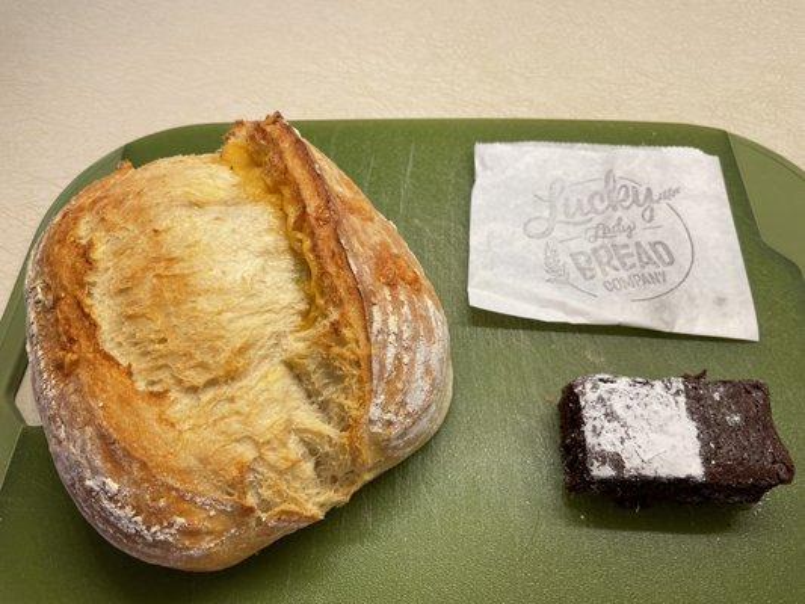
- The white napkin is it farther from camera than the loaf of bread at pixel (230, 346)? Return a boolean.
- true
- Which is the far one, the brownie or the point at (550, 138)?
- the point at (550, 138)
- I need to know: is the point at (242, 180) over 220 millimetres from the camera? Return a boolean.
- true
- Measure how far the white napkin at pixel (607, 239) and the loaf of bread at pixel (230, 346) are from each other.
- approximately 219 millimetres
